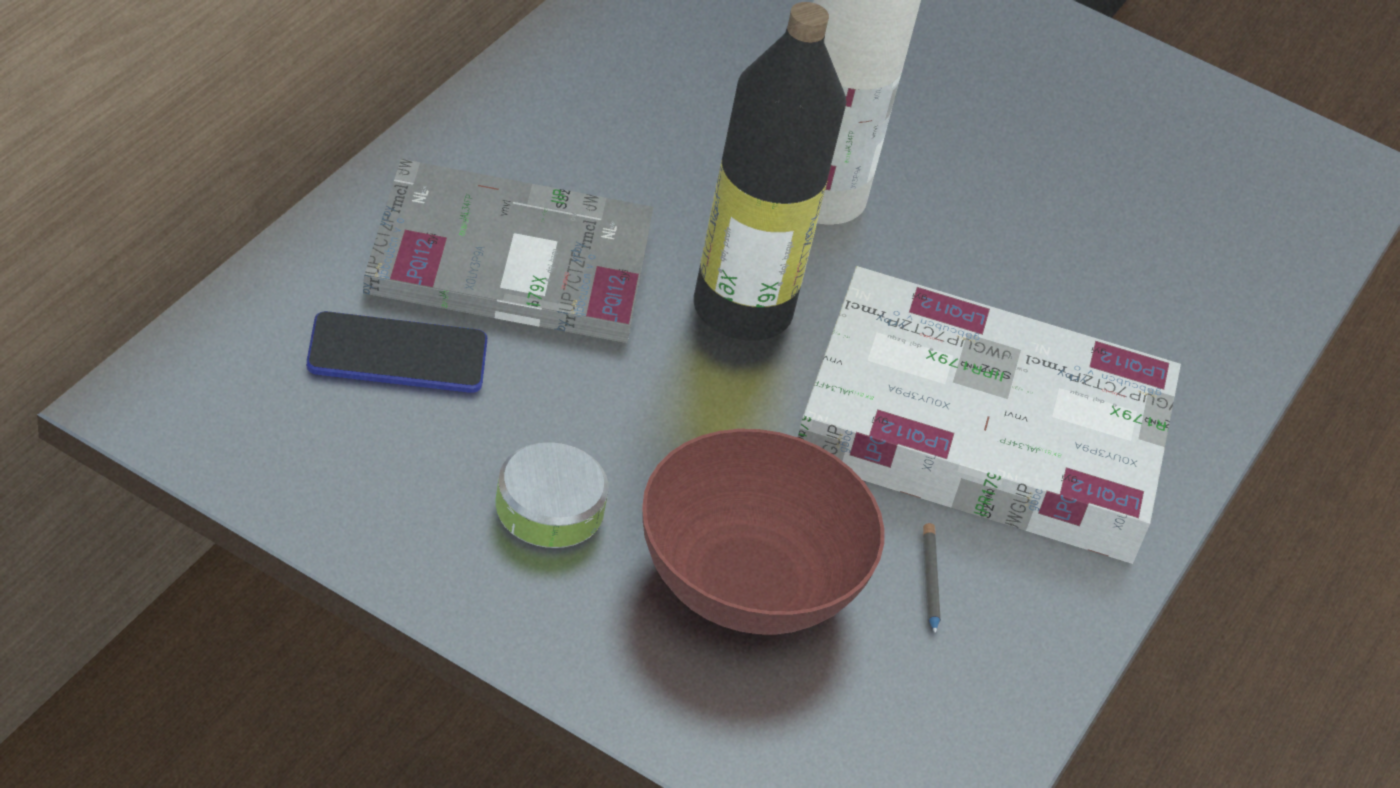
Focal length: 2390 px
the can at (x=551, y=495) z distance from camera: 182 cm
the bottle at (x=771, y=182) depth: 190 cm
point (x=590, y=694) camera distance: 174 cm
